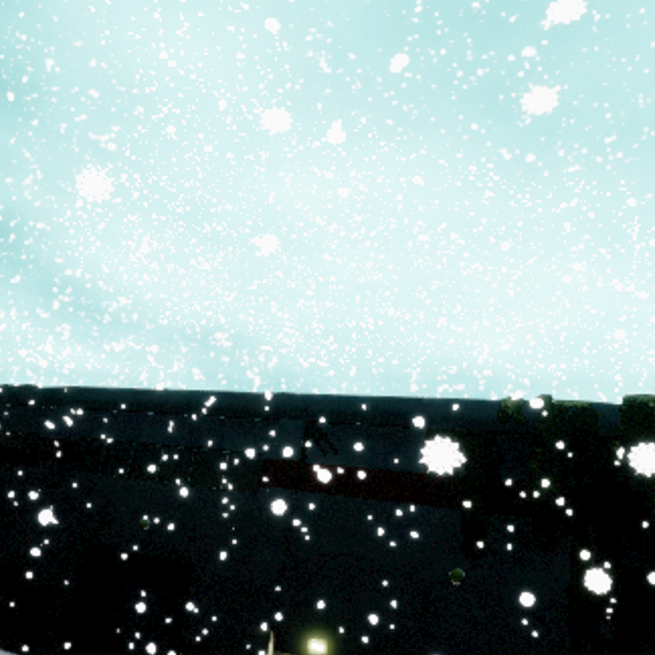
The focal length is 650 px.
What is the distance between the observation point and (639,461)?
133 inches

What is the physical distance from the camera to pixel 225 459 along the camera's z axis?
24.1 meters

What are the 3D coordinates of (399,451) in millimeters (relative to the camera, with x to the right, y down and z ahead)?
(2127, 4187, 21940)

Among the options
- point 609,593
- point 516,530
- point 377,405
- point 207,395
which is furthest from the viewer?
point 207,395

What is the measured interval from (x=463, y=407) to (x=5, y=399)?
21.0 meters

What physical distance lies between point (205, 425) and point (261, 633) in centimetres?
776

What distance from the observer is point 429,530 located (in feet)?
67.6

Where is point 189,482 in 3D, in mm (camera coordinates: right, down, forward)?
(-5434, 6042, 24157)

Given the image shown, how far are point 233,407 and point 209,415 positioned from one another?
1103 mm

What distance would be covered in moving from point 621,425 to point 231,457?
41.4 feet

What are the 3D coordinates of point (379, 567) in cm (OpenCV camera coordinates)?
(140, 753, 2063)

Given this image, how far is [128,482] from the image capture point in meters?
24.9

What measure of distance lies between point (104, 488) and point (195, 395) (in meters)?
5.41

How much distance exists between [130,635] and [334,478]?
9.52 metres

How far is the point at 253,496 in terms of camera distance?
903 inches

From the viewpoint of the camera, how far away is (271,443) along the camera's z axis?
77.3ft

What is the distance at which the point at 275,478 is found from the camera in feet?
74.6

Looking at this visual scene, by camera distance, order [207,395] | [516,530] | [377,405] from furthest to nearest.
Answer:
1. [207,395]
2. [377,405]
3. [516,530]

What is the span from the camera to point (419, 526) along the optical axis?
20754mm

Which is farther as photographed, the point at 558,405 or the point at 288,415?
the point at 288,415

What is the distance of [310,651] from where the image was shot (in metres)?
20.2
